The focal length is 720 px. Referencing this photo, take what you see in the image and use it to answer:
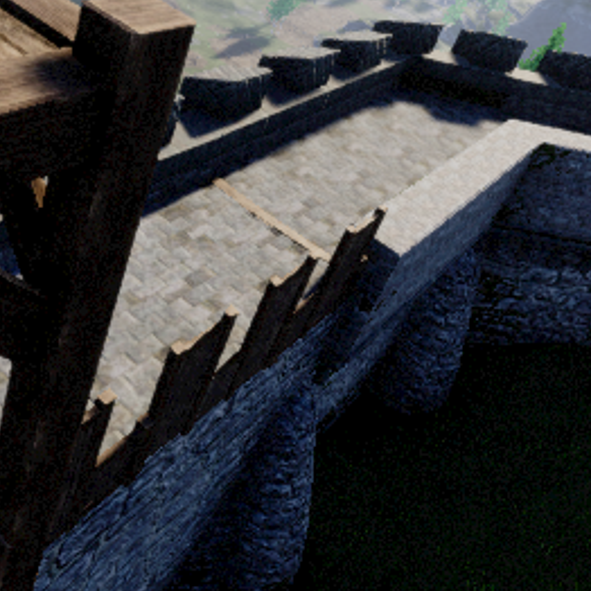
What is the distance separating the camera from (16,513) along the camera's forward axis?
377cm

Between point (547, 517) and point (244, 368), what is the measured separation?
12.7 meters

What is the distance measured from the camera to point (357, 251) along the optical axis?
1187 cm

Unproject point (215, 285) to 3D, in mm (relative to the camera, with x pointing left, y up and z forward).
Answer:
(1338, 212, 11922)

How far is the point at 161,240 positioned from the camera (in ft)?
40.3

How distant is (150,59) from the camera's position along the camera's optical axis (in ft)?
7.44

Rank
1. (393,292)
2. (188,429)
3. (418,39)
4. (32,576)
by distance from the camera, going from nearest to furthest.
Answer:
(32,576)
(188,429)
(393,292)
(418,39)

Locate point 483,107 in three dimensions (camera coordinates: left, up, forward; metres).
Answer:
(-5.59, 5.78, 22.28)

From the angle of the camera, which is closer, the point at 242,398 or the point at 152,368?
the point at 152,368

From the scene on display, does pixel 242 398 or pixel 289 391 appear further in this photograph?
pixel 289 391

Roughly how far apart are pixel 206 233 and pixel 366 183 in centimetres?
480

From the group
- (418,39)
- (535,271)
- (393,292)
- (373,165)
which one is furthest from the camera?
(535,271)

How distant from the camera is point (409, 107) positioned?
67.0 feet

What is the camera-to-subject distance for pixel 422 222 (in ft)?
44.9

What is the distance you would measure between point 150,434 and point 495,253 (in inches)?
593

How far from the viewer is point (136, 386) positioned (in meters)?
9.87

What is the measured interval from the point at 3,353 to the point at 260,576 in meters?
14.6

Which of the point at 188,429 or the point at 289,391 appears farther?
the point at 289,391

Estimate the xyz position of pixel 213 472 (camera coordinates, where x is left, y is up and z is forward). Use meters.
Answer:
(1.49, -2.92, 13.09)

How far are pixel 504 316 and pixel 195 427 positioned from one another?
15311 millimetres

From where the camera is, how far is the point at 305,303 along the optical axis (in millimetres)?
11148

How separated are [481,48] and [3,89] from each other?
21.4 meters

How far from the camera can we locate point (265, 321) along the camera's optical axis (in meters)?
9.74
